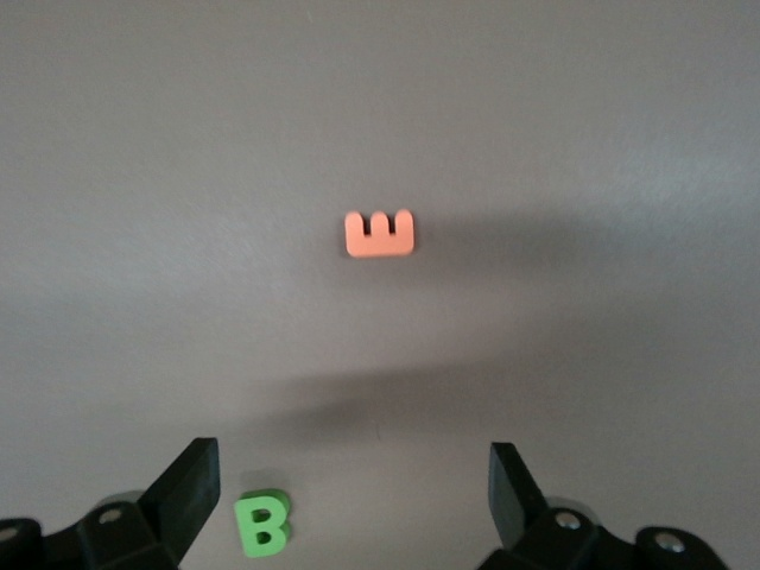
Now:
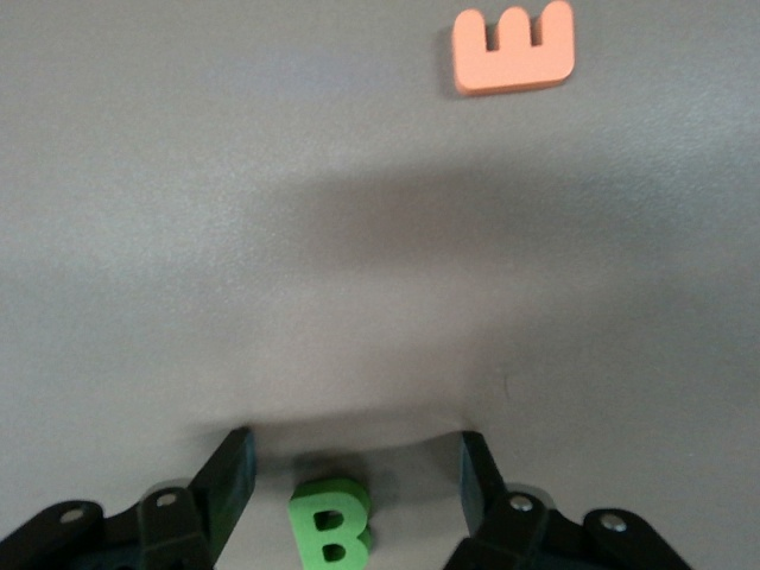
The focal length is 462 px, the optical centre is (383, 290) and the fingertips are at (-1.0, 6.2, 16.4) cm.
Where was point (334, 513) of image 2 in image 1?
[265, 511]
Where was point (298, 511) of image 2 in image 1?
[241, 508]
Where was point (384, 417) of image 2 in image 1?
[301, 448]
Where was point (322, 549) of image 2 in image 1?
[256, 535]
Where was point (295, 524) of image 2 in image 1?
[239, 517]
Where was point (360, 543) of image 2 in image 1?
[281, 531]
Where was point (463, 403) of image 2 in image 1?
[352, 441]
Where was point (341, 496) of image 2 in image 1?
[270, 500]
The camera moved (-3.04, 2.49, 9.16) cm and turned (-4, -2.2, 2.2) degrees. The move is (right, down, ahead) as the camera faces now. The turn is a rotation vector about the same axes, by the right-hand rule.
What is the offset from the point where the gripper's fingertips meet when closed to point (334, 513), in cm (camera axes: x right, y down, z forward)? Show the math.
Same point in image 1: (265, 511)
Lens distortion: small
With the camera's turn undone = (265, 511) rotated by (4, 2.2, -2.2) degrees = (295, 475)
Disparity in x = 295 − 334 = -39 px
Pixels from centre = 295 − 383 = -88 px
Depth = (focal length × move right − pixels from centre × move ahead) / disparity = (462 × (-3.04) − (-88) × 9.16) / (-39) = (-1404.48 − (-806.08)) / (-39) = -598.4 / (-39) = 15.3 cm
Right of the camera = (x − centre x) × depth / focal length = (334 − 383) × 15.3 / 462 = -1.6 cm
Down from the camera = (y − centre y) × depth / focal length = (513 − 290) × 15.3 / 462 = 7.4 cm
Offset = (right, down, depth) − fingertips = (-1.6, 7.4, 15.3) − (-1.0, 6.2, 16.4) = (-0.6, 1.2, -1.1) cm
Between the fingers? maybe
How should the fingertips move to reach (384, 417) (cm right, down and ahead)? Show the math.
Same point in image 1: (301, 448)
Lens distortion: small
With the camera's turn undone = (301, 448) rotated by (4, 2.2, -2.2) degrees = (326, 415)
Disparity in x = 326 − 384 = -58 px
Pixels from centre = 326 − 383 = -57 px
Depth = (focal length × move right − pixels from centre × move ahead) / disparity = (462 × (-3.04) − (-57) × 9.16) / (-58) = (-1404.48 − (-522.12)) / (-58) = -882.36 / (-58) = 15.2 cm
Right of the camera = (x − centre x) × depth / focal length = (384 − 383) × 15.2 / 462 = 0.0 cm
Down from the camera = (y − centre y) × depth / focal length = (417 − 290) × 15.2 / 462 = 4.2 cm
Offset = (right, down, depth) − fingertips = (0.0, 4.2, 15.2) − (-1.0, 6.2, 16.4) = (1.0, -2.0, -1.2) cm
Between the fingers? no
